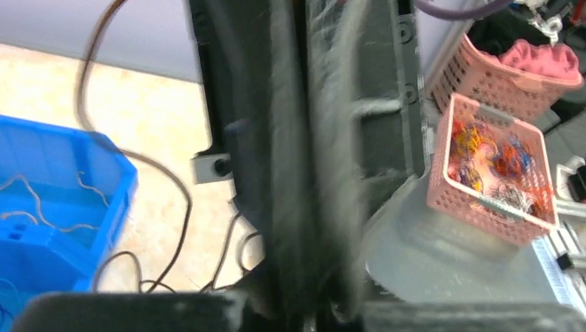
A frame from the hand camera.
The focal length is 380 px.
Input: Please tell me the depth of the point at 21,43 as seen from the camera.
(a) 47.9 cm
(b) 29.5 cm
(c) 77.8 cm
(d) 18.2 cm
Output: (c)
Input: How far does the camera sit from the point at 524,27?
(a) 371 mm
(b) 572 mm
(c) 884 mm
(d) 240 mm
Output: (c)
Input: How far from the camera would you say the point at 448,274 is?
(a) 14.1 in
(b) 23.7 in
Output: (b)
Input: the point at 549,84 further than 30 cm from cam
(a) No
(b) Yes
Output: (b)
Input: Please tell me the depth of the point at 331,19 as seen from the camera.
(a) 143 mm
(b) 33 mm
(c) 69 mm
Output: (c)
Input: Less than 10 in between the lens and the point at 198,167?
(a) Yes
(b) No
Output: (a)
